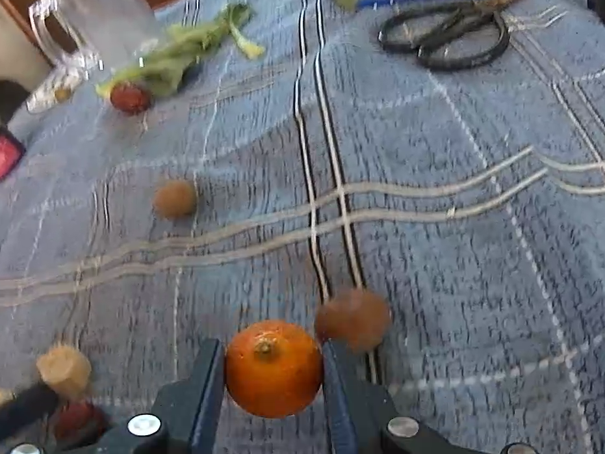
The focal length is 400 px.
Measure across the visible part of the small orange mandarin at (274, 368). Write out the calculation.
Physical size ≈ 2.9 cm
Opposite edges: (274, 320), (274, 419)
Size in pixels = 419 - 320 = 99 px
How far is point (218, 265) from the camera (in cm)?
18.8
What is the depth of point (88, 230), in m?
0.25
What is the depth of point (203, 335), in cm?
16.9
